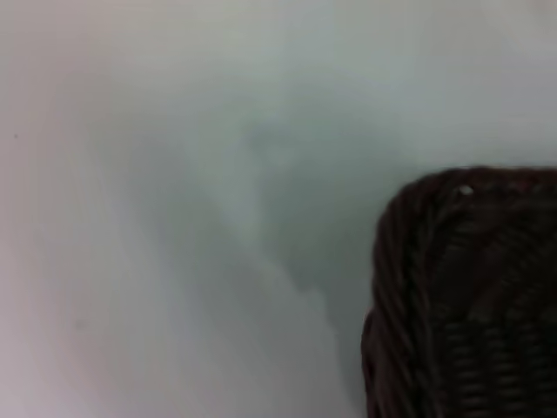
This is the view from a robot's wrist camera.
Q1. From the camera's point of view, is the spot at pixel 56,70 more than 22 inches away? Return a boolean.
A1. false

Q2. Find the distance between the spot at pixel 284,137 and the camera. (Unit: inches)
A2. 12.2 inches

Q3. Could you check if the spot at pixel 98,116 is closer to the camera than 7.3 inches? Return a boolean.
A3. false

